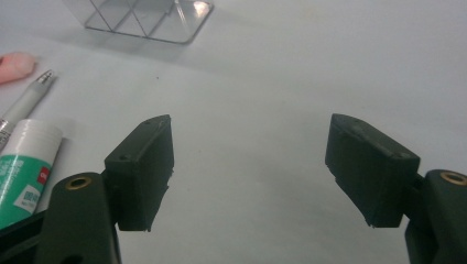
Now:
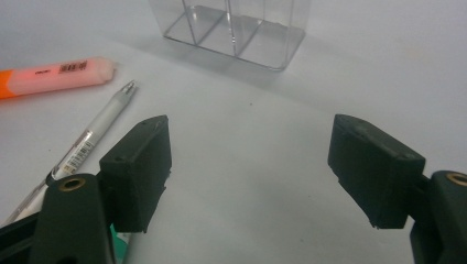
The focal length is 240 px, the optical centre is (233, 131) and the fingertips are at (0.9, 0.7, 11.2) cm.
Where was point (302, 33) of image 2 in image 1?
[210, 7]
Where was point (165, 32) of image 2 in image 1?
[85, 23]
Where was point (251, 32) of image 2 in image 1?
[163, 13]
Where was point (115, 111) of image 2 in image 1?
[32, 100]
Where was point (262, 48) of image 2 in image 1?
[171, 26]
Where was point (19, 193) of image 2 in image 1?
out of view
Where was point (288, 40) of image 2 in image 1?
[194, 14]
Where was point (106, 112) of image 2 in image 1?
[21, 102]
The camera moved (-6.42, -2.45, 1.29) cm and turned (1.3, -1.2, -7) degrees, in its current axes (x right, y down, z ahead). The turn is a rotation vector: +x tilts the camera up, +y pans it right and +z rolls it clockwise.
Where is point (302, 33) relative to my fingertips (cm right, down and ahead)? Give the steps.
Match in image 1: (210, 7)
Lens distortion: small
Without the rotation = (210, 7) rotated by (-1.3, 1.2, 7) degrees = (230, 12)
Disparity in x = 230 - 302 = -72 px
Pixels from centre = 230 - 233 = -3 px
Depth = (focal length * move right - pixels from centre * move ahead) / disparity = (240 * (-6.42) - (-3) * 1.29) / (-72) = (-1540.8 - (-3.87)) / (-72) = -1536.93 / (-72) = 21.3 cm
Right of the camera = (x - centre x) * depth / focal length = (302 - 233) * 21.3 / 240 = 6.1 cm
Down from the camera = (y - centre y) * depth / focal length = (33 - 131) * 21.3 / 240 = -8.7 cm
Offset = (right, down, depth) - fingertips = (6.1, -8.7, 21.3) - (0.9, 0.7, 11.2) = (5.2, -9.4, 10.1) cm
Between the fingers? no
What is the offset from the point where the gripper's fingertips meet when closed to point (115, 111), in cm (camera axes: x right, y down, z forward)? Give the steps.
Match in image 1: (32, 100)
Lens distortion: small
Without the rotation = (32, 100) rotated by (-1.3, 1.2, 7) degrees = (46, 83)
Disparity in x = 46 - 115 = -69 px
Pixels from centre = 46 - 233 = -187 px
Depth = (focal length * move right - pixels from centre * move ahead) / disparity = (240 * (-6.42) - (-187) * 1.29) / (-69) = (-1540.8 - (-241.23)) / (-69) = -1299.57 / (-69) = 18.8 cm
Right of the camera = (x - centre x) * depth / focal length = (115 - 233) * 18.8 / 240 = -9.2 cm
Down from the camera = (y - centre y) * depth / focal length = (111 - 131) * 18.8 / 240 = -1.6 cm
Offset = (right, down, depth) - fingertips = (-9.2, -1.6, 18.8) - (0.9, 0.7, 11.2) = (-10.1, -2.3, 7.6) cm
Between the fingers? no
